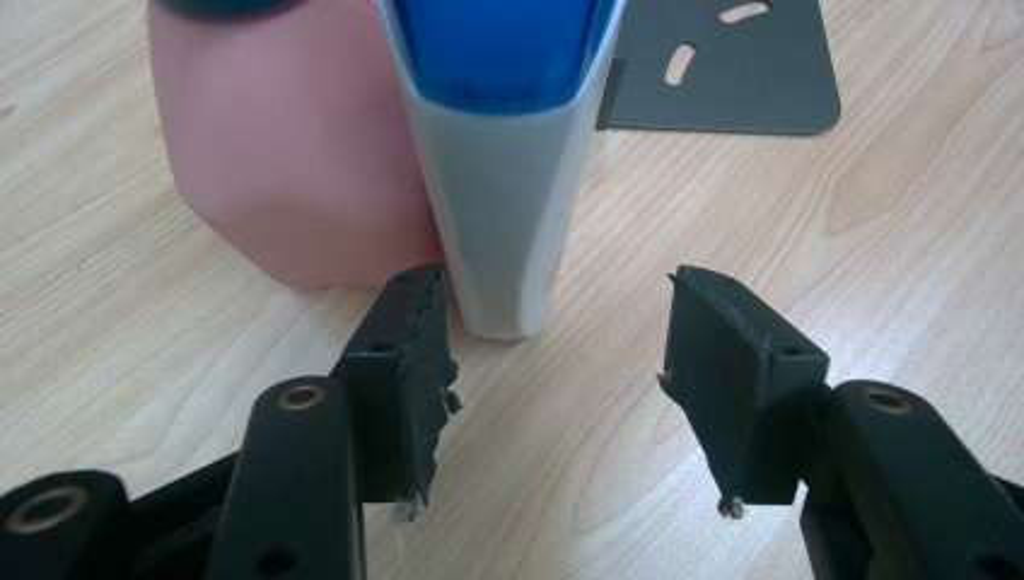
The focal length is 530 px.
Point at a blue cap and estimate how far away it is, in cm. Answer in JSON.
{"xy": [498, 54], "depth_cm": 5.8}
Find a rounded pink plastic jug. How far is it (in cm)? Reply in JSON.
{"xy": [283, 114], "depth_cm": 10.6}
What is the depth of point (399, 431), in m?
0.076
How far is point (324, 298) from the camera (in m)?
0.191
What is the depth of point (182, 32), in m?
0.097
